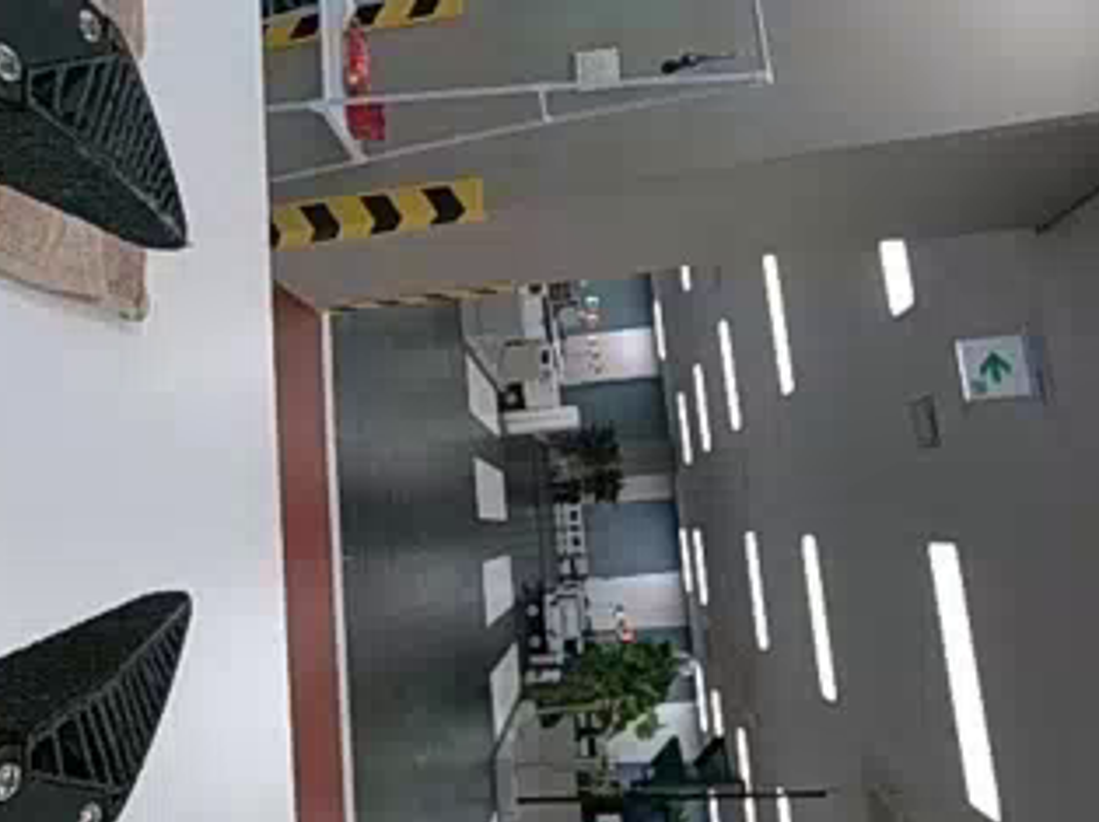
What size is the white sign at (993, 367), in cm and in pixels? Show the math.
Actual span: about 23.9 cm
Endpoints: (961, 370), (1031, 365)
Span in the image = sqrt((1031 - 961)^2 + (370 - 365)^2) = 70 px
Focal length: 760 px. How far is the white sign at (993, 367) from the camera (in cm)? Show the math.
Distance = focal length * actual span / span in the image = 760 * 23.9 / 70 = 259.5 cm
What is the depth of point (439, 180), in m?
2.201
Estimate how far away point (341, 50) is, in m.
2.014
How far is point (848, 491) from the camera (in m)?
5.044
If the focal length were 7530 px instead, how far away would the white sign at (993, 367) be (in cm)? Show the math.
Distance = focal length * actual span / span in the image = 7530 * 23.9 / 70 = 2571.0 cm
